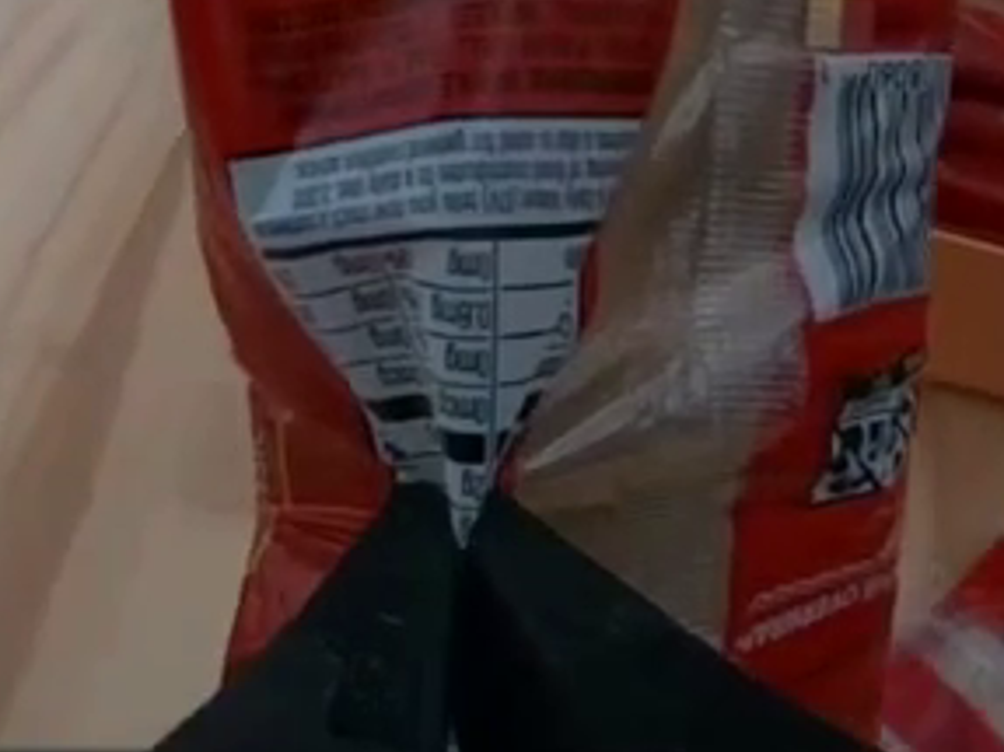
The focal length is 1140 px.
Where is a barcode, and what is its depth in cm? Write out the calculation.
Position in the image: (883, 92)
Edge pixels: (857, 309), (882, 59)
Apparent span = sqrt((882 - 857)**2 + (309 - 59)**2) = 251 px
Physical span ~ 2.6 cm
Depth = focal length * physical span / apparent span = 1140 * 2.6 / 251 = 11.8 cm
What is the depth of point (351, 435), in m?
0.11
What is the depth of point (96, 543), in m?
0.33
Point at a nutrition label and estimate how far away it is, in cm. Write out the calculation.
Position in the image: (414, 222)
Edge pixels: (433, 124), (433, 484)
Apparent span = 484 - 124 = 360 px
Physical span ~ 3.3 cm
Depth = focal length * physical span / apparent span = 1140 * 3.3 / 360 = 10.4 cm
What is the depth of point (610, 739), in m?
0.06
